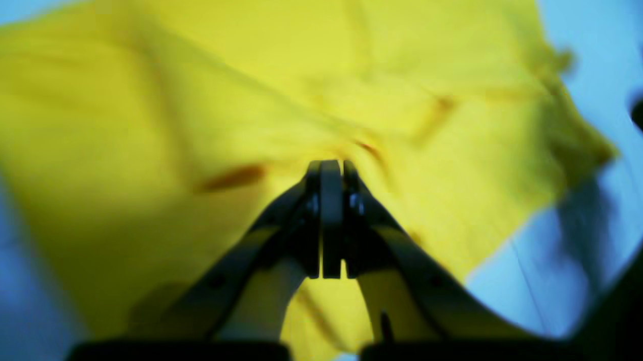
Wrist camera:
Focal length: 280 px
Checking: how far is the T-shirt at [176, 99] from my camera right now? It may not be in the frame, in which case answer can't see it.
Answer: approx. 16.2 cm
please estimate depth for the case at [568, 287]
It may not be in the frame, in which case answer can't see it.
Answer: can't see it
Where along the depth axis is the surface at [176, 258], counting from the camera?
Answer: approx. 15.7 cm
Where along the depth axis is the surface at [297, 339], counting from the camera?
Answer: approx. 17.2 cm
